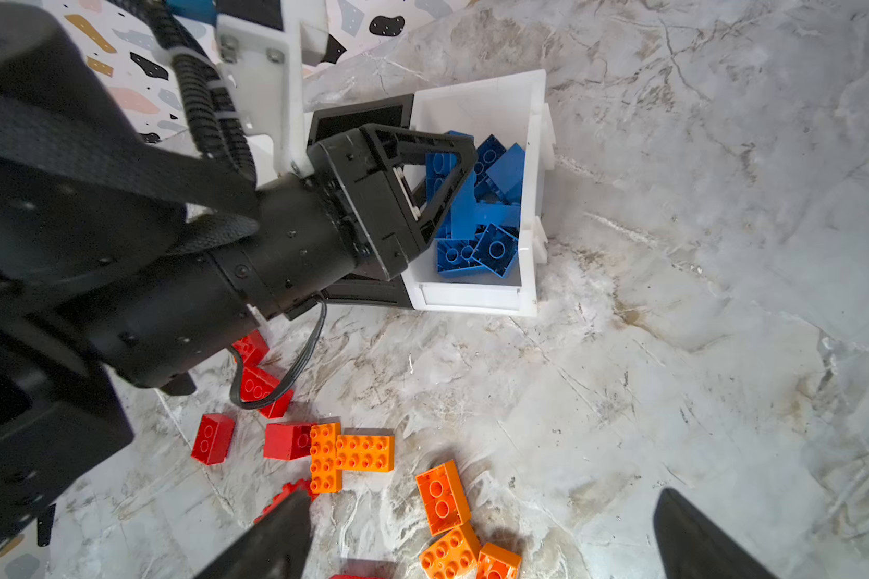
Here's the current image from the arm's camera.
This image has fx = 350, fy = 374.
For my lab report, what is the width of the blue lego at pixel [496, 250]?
roughly 0.034 metres
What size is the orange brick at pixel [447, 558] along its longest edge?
roughly 0.052 metres
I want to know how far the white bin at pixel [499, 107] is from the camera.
roughly 0.311 metres
